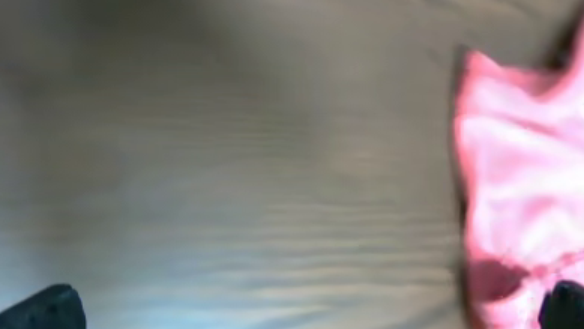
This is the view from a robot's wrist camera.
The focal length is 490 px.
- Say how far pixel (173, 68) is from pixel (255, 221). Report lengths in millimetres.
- 90 mm.
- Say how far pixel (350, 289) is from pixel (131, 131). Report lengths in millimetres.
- 144 mm.
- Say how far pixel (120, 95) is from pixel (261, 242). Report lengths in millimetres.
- 102 mm.
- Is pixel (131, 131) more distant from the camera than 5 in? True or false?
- True.
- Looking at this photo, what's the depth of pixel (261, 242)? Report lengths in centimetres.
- 25.8 cm.
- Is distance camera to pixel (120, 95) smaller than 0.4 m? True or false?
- True.
